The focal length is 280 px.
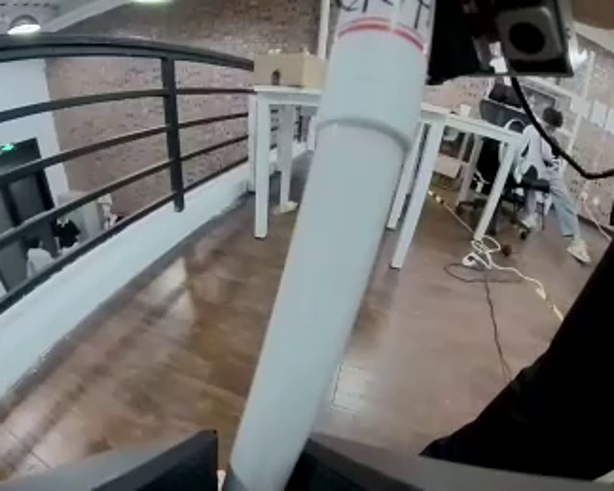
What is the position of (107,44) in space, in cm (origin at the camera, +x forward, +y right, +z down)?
(80.9, -68.4, -78.1)

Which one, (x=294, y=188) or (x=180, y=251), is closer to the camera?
(x=180, y=251)

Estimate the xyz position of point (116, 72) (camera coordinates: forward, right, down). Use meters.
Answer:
(4.186, -3.240, -3.290)

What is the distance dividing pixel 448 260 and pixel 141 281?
164.5 centimetres

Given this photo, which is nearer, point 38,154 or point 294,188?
point 294,188

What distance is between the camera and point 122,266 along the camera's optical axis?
3.493 feet

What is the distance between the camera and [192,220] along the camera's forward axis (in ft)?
5.159

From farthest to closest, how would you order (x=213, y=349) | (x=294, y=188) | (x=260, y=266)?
(x=294, y=188), (x=260, y=266), (x=213, y=349)

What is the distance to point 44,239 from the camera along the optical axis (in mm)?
4365

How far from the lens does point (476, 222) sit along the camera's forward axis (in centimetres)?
235.7

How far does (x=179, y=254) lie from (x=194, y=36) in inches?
165.72

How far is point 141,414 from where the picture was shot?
1.976 ft

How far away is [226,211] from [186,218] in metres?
0.371

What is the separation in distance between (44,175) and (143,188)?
2.627 meters

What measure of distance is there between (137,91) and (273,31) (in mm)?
3467

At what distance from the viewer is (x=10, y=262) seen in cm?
366.4

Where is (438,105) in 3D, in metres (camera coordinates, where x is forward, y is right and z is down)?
(3.606, 1.739, -1.827)

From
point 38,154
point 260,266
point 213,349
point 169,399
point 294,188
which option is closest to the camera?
point 169,399

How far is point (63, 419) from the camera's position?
0.513m

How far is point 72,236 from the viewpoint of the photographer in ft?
15.834

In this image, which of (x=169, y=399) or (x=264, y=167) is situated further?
(x=264, y=167)

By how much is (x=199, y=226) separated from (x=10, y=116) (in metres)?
1.152

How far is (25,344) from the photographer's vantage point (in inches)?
24.25
